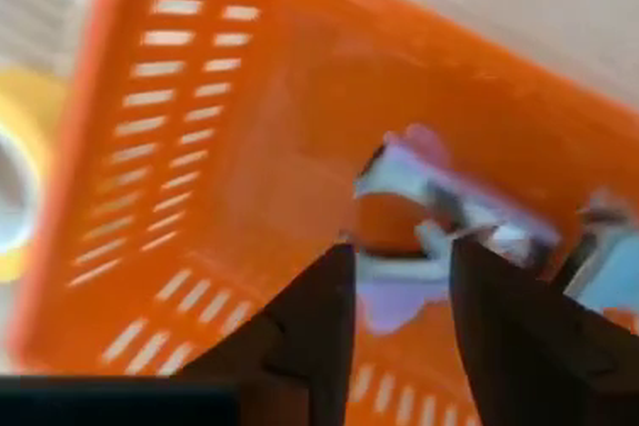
(1) Fingertips: closer than 2 inches to the purple-and-metal staple remover at 399,269?
[A] No
[B] Yes
Solution: [B] Yes
(2) Quick check: fingertips to the orange basket at 227,97, along the approach axis, how far?
[A] 0.6 inches
[B] 1.1 inches
[C] 2.2 inches
[D] 4.3 inches
Solution: [C] 2.2 inches
(3) Calculate the tool-frame translation, excluding approach, that aligns the gripper with the orange basket at 227,97.
[A] 1.8 inches to the left and 0.8 inches up
[B] 1.8 inches to the right and 0.8 inches up
Solution: [A] 1.8 inches to the left and 0.8 inches up
